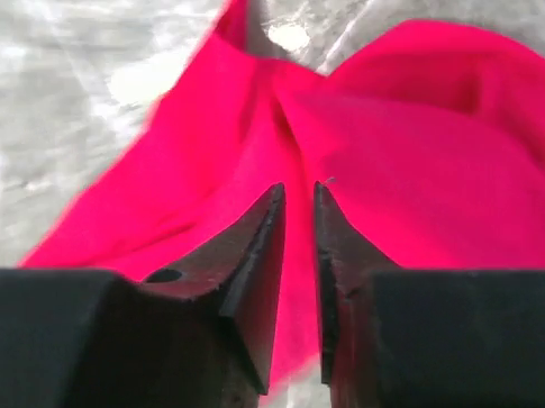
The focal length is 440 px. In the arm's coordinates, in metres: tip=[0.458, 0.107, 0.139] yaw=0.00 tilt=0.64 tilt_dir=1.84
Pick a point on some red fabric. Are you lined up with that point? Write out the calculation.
Red fabric: at (460, 152)
Spot straight below the gripper: (342, 126)
Offset right in the image: about 0.067 m
Offset up in the image: about -0.013 m
Image right, in the arm's axes = (cos(yaw), sin(yaw)) = (cos(0.00), sin(0.00)) = (1.000, 0.000)
Image up, in the arm's axes = (-sin(yaw), cos(yaw)) = (0.000, 1.000)
Move = offset right * image right + offset up * image up = 0.067 * (1.000, 0.000) + (-0.013) * (0.000, 1.000) = (0.067, -0.013) m
New position = tip + move = (0.458, 0.107) + (0.067, -0.013) = (0.525, 0.094) m
Distance to move = sqrt(0.067^2 + (-0.013)^2) = 0.068 m
Lined up (within 0.02 m)? 0.068 >= 0.02, so no
